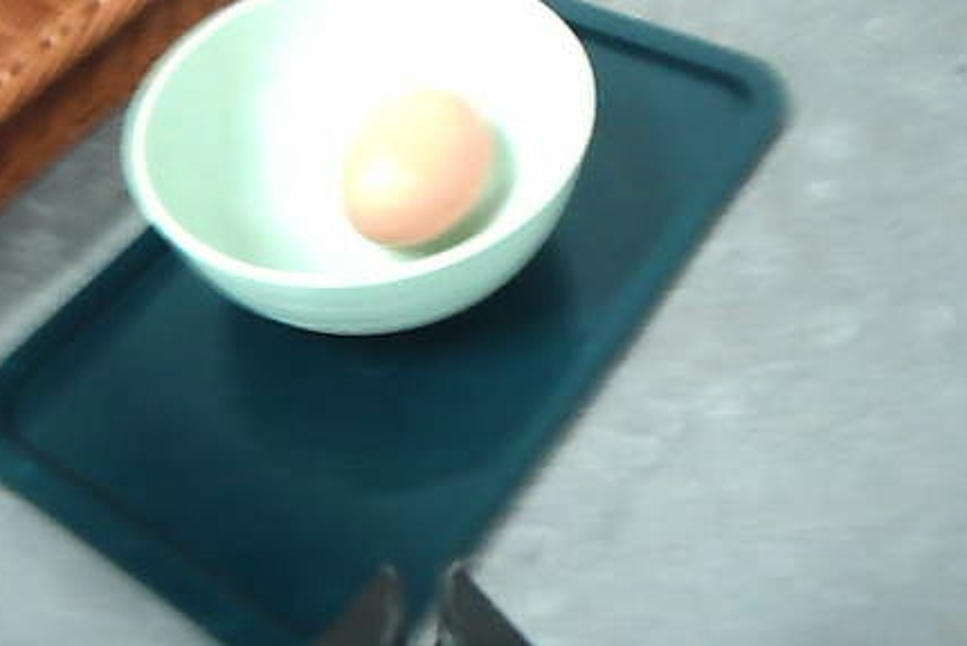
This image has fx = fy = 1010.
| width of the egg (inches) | 2 |
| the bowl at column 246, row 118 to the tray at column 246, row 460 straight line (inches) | 4 |
